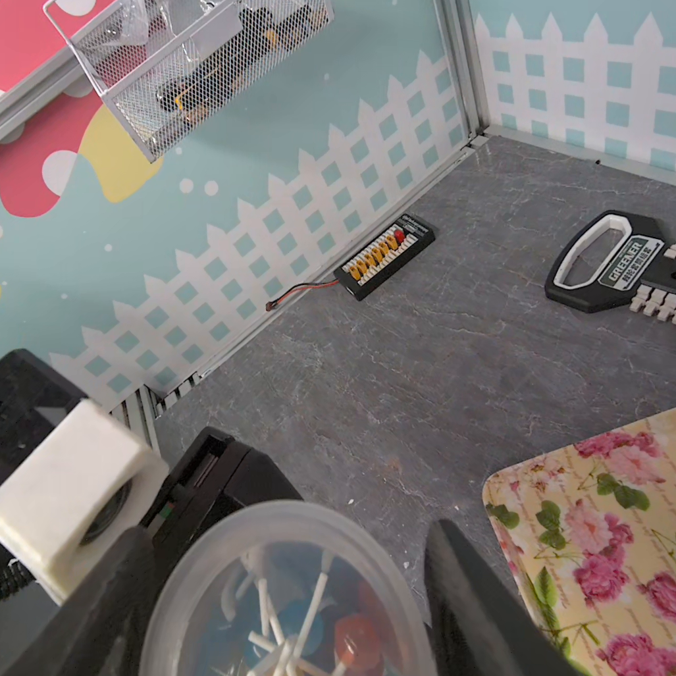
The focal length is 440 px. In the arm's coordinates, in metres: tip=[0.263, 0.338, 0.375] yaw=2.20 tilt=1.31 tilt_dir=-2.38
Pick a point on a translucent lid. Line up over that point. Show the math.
Translucent lid: pixel (277, 543)
Spot straight below the gripper: below the image
Error right in the image ≈ 0.000 m
Error up in the image ≈ 0.002 m
Image right, in the arm's axes = (cos(yaw), sin(yaw)) = (cos(2.20), sin(2.20)) = (-0.589, 0.808)
Image up, in the arm's axes = (-sin(yaw), cos(yaw)) = (-0.808, -0.589)
Move = error right · image right + error up · image up = 0.000 · (-0.589, 0.808) + 0.002 · (-0.808, -0.589) = (-0.002, -0.001) m
New position = tip + move = (0.263, 0.338) + (-0.002, -0.001) = (0.261, 0.337) m
Distance to move = √((-0.002)² + (-0.001)²) = 0.002 m
Lined up before moving (within 0.02 m)? 0.002 < 0.02, so yes
